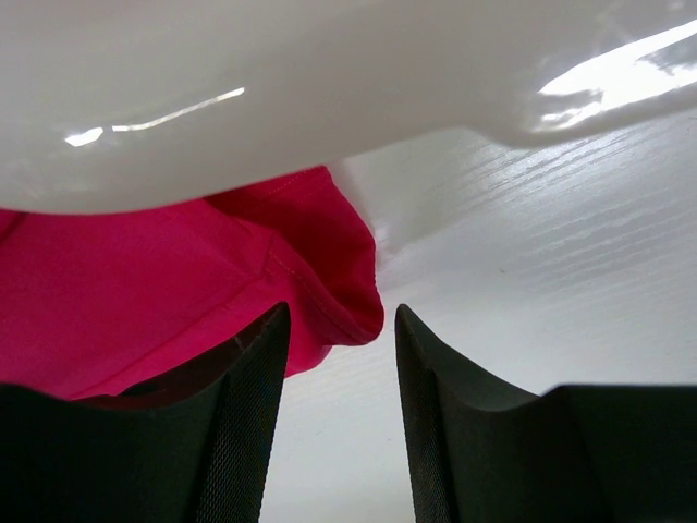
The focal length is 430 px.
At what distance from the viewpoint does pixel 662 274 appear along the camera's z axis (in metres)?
0.17

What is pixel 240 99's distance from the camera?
0.442 ft

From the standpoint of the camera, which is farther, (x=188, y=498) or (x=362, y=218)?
(x=362, y=218)

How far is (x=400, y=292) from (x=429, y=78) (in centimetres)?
8.3

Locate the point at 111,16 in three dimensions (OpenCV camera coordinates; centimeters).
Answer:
(-7.2, -7.1, 12.3)

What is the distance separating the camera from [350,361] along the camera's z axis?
19.7cm

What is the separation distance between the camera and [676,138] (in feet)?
0.47

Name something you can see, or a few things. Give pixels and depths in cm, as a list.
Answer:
- basket (327,87): 13.5 cm
- table (566,250): 16.6 cm

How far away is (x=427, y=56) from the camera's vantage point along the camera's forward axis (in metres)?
0.13

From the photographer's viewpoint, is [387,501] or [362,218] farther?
[387,501]

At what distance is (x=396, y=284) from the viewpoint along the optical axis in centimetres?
17.5

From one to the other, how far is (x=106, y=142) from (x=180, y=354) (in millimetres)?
87

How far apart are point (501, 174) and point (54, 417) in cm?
14.3

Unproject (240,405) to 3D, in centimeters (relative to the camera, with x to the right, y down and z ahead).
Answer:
(-2.4, 3.0, 8.8)

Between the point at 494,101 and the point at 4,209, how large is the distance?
0.561ft

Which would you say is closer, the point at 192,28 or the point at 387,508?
the point at 192,28

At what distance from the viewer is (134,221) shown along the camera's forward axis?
15.0 cm

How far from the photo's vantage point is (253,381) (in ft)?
0.32
